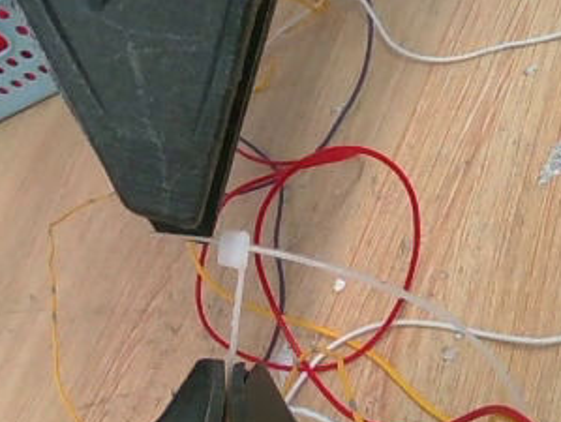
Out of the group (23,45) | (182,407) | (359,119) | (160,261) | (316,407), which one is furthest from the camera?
(23,45)

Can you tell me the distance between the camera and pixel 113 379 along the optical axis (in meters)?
0.315

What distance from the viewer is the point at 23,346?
14.51 inches

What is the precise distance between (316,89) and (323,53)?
0.86 inches

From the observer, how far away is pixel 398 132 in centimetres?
30.5

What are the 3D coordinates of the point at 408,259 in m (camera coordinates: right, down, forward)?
(0.045, 0.018, 0.265)

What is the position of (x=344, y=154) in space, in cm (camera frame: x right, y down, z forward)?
(2.6, -2.3, 31.5)

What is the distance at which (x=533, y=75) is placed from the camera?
0.927 feet

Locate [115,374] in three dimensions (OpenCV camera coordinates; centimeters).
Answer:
(-7.3, 7.2, 31.6)

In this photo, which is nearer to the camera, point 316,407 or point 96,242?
point 316,407

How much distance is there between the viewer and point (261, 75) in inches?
14.98

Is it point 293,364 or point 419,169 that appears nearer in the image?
point 293,364

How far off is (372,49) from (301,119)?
0.044 metres

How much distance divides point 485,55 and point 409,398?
0.144 metres

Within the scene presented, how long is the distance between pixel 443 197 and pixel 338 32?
127 mm

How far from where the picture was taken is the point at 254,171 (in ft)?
1.126

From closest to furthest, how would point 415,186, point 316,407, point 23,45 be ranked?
1. point 316,407
2. point 415,186
3. point 23,45

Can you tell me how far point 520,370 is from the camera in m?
0.218

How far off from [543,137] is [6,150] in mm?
378

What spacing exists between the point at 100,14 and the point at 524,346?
17.1 cm

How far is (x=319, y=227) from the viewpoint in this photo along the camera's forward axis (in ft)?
0.978

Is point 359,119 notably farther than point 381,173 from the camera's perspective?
Yes

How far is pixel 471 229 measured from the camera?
25.7 centimetres
